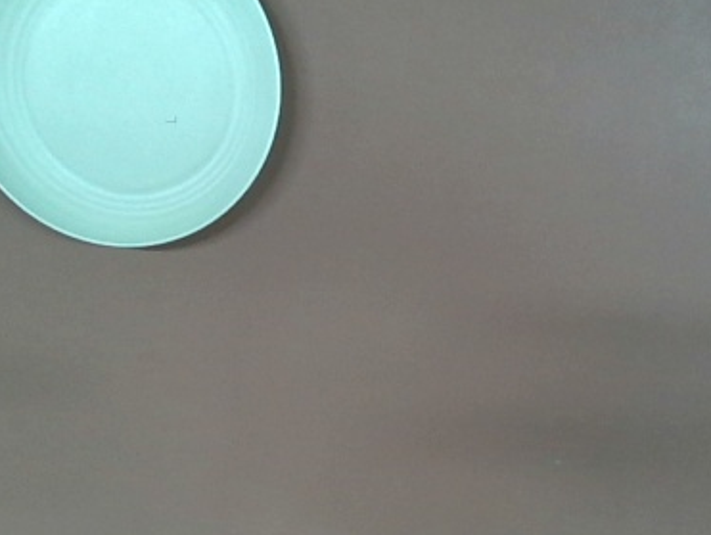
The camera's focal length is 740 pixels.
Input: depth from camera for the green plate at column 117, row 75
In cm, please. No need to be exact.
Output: Close to 54 cm.
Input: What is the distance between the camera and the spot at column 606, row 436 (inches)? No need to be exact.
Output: Close to 23 in.
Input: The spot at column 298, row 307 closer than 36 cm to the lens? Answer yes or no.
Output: no
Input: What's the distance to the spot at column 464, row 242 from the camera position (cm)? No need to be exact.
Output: Somewhere near 56 cm.
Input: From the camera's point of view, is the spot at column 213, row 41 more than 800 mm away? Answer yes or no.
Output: no
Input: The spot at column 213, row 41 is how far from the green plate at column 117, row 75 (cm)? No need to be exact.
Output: I get 7 cm.
